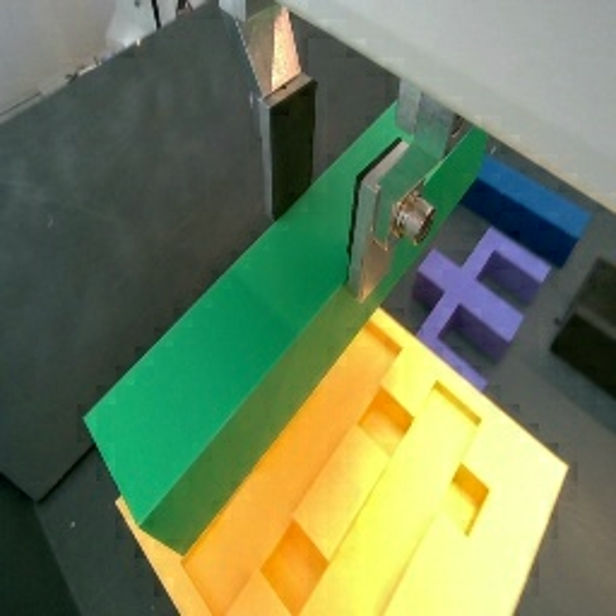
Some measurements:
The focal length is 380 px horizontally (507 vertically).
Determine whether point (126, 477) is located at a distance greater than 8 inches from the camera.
no
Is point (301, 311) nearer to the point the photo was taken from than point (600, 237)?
yes
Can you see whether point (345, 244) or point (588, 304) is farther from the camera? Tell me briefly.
Point (588, 304) is deeper.
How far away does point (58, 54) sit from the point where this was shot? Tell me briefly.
Roughly 26.4 inches from the viewpoint.
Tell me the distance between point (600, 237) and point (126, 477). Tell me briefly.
They're about 20.8 inches apart.
